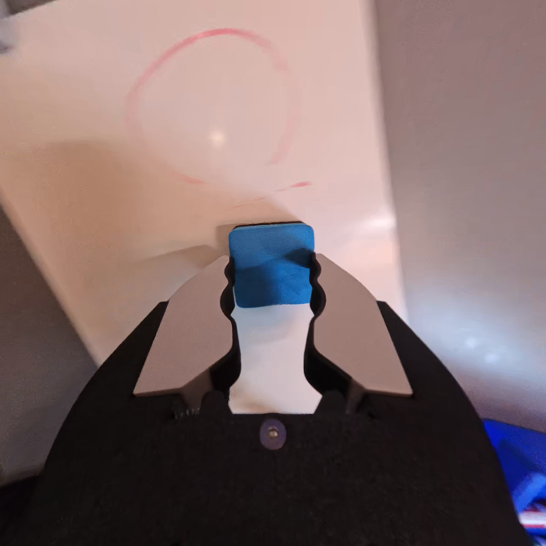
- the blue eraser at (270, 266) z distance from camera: 137 mm.
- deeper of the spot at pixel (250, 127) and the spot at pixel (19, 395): The spot at pixel (19, 395).
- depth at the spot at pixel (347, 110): 137 mm.
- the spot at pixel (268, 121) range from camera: 136 mm.
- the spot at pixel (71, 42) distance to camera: 121 mm.
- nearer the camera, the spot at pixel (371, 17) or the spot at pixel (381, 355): The spot at pixel (381, 355).
